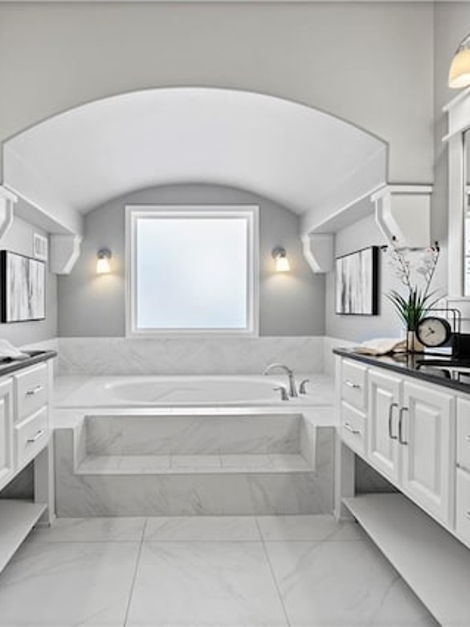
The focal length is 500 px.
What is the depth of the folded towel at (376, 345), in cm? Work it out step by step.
Edge pixels: (353, 349), (406, 344)
Physical size ≈ 26.7 cm
Apparent size = √((406 − 353)² + (349 − 344)²) = 53 px
Distance from the camera = focal length × physical size / apparent size = 500 × 26.7 / 53 = 251.9 cm
